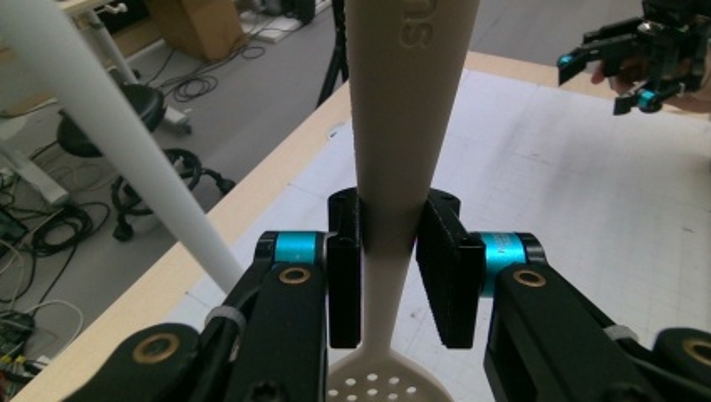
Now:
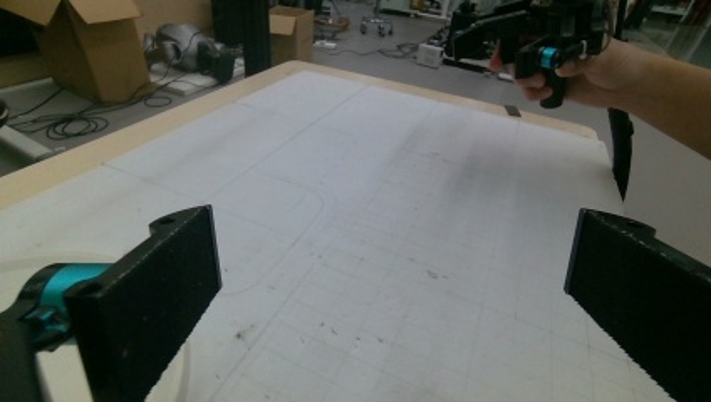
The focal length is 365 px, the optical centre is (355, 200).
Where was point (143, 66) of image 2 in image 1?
[235, 17]
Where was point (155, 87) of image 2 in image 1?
[248, 38]
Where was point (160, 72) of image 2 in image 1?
[250, 20]
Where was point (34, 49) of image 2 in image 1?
[146, 14]
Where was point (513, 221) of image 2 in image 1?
[601, 224]
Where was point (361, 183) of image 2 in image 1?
[475, 191]
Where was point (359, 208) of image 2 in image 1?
[476, 216]
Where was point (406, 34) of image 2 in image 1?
out of view
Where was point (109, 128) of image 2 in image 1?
[219, 85]
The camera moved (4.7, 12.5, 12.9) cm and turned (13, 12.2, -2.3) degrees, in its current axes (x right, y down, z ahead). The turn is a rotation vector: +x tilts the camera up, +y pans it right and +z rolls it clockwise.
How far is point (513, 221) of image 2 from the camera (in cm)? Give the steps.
Match in image 1: (601, 224)
Lens distortion: small
Corrected for the turn = (601, 224) rotated by (-13, -12.2, 2.3) degrees = (505, 311)
Disparity in y = 311 − 221 = 90 px
Pixels from centre = 311 − 200 = 111 px
Depth = (focal length × move down − pixels from centre × move ahead) / disparity = (365 × 12.5 − 111 × 12.9) / 90 = (4562.5 − 1431.9) / 90 = 3130.6 / 90 = 34.8 cm
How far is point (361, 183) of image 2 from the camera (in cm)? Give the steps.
Match in image 1: (475, 191)
Lens distortion: small
Corrected for the turn = (475, 191) rotated by (-13, -12.2, 2.3) degrees = (393, 277)
Disparity in y = 277 − 183 = 94 px
Pixels from centre = 277 − 200 = 77 px
Depth = (focal length × move down − pixels from centre × move ahead) / disparity = (365 × 12.5 − 77 × 12.9) / 94 = (4562.5 − 993.3) / 94 = 3569.2 / 94 = 38.0 cm
